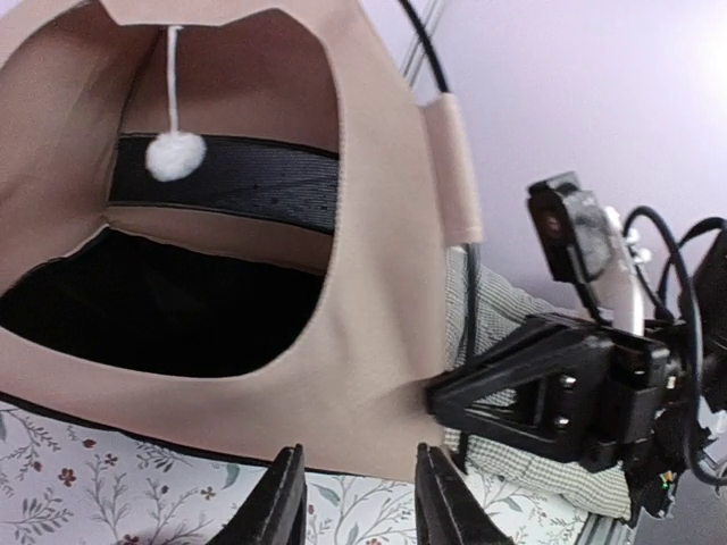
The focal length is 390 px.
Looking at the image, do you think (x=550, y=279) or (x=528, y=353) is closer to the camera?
(x=528, y=353)

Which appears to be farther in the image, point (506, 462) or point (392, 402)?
point (506, 462)

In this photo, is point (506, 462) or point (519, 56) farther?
point (519, 56)

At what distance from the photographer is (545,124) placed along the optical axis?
0.61 metres

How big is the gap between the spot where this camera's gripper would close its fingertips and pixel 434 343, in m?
0.10

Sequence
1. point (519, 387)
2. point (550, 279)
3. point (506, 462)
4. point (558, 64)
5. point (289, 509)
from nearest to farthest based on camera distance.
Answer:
point (289, 509) < point (519, 387) < point (506, 462) < point (558, 64) < point (550, 279)

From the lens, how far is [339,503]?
12.23 inches

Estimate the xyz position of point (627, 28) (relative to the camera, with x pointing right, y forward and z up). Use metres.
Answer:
(0.435, 0.443, 0.388)

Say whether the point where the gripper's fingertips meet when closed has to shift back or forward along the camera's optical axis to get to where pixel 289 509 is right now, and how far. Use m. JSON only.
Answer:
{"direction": "back", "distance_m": 0.018}

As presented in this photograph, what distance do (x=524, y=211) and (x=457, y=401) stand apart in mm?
605

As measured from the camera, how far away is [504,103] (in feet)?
2.13

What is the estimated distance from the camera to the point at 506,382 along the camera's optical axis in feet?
0.53

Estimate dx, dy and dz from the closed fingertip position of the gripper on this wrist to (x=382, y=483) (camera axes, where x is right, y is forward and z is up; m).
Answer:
(0.021, 0.246, -0.160)

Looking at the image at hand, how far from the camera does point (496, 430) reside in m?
0.16

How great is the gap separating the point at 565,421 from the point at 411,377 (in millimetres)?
80

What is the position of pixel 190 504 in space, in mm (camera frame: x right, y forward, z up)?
(-144, 265, -201)

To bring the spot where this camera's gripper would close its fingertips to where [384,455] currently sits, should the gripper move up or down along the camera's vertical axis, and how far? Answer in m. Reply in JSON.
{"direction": "down", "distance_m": 0.044}

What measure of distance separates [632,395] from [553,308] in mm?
569

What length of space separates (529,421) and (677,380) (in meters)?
0.10

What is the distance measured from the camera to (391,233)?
0.17 meters

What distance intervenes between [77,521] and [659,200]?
2.737 ft

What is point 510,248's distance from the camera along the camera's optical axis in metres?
0.72

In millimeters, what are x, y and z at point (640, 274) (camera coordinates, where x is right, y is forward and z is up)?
(141, 161, -3)

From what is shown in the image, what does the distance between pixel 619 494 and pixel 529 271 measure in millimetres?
451

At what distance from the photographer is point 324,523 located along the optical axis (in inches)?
11.47

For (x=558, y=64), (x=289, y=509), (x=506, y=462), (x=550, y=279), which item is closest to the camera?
(x=289, y=509)

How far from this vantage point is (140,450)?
282mm
